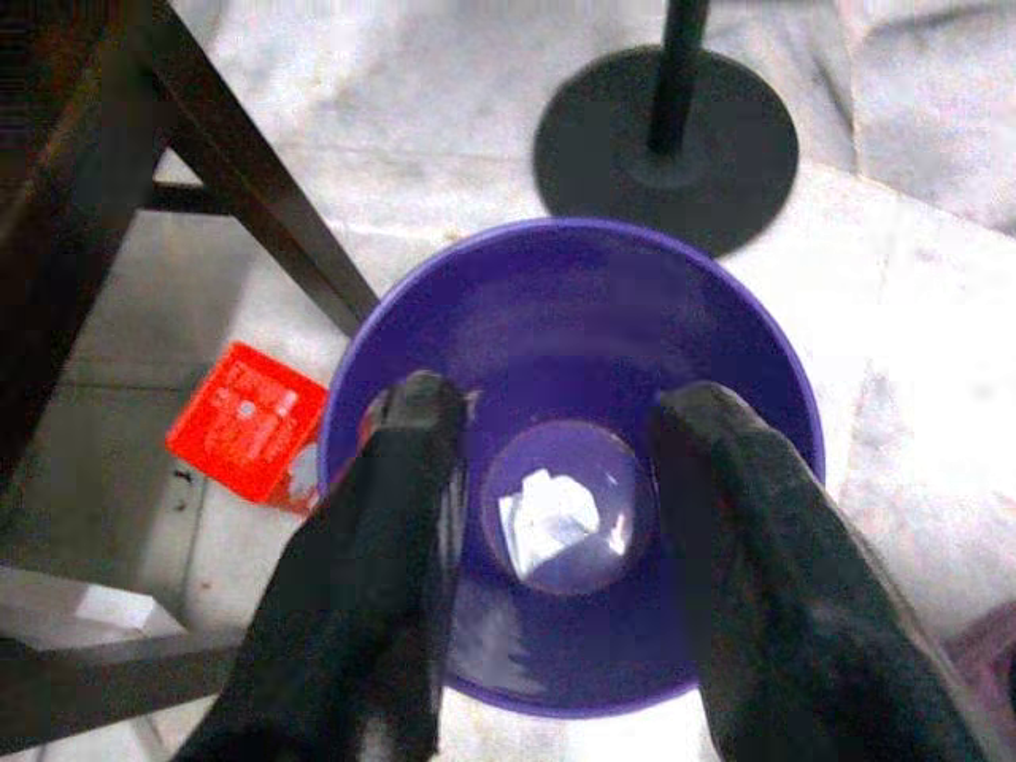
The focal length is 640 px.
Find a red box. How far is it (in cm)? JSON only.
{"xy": [248, 424], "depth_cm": 56.2}
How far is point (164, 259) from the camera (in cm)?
74.1
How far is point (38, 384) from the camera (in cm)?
30.8
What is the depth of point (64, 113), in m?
0.27
